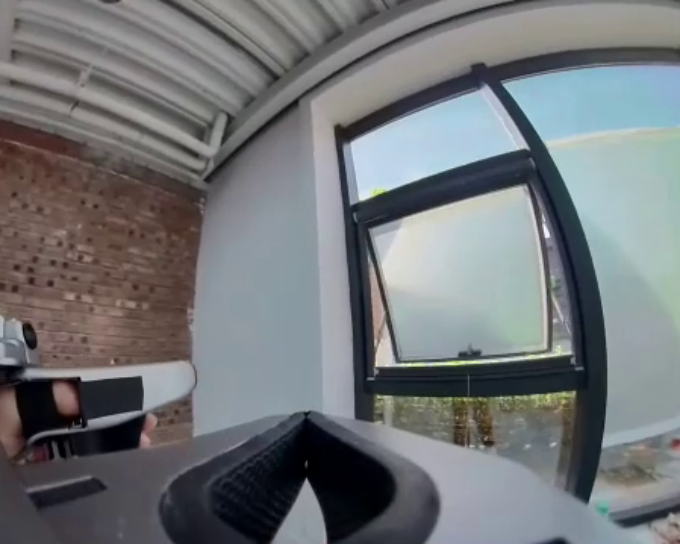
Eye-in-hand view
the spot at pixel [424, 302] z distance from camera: 1.16 meters
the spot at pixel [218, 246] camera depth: 1.34 meters
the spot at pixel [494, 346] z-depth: 1.01 meters
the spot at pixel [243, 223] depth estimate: 1.24 meters
